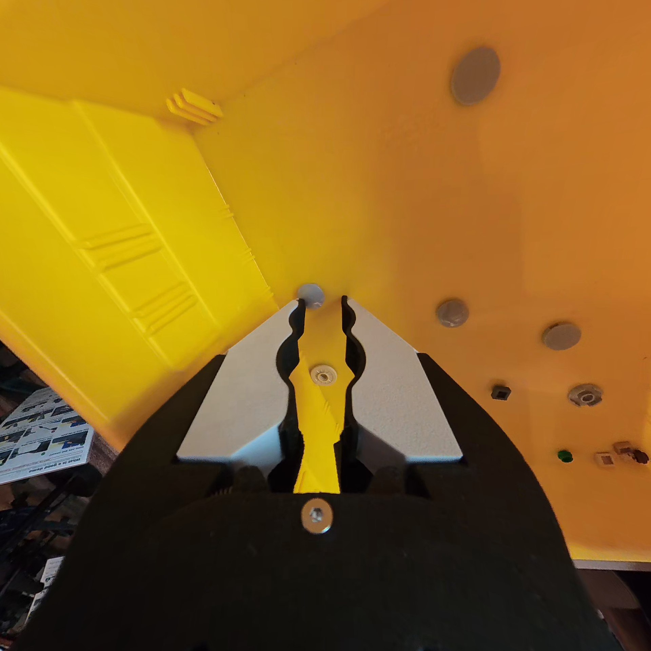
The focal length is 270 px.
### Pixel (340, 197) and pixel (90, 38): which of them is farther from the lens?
pixel (340, 197)

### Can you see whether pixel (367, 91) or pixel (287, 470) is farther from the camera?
pixel (287, 470)

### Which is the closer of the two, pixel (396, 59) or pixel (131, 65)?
pixel (131, 65)

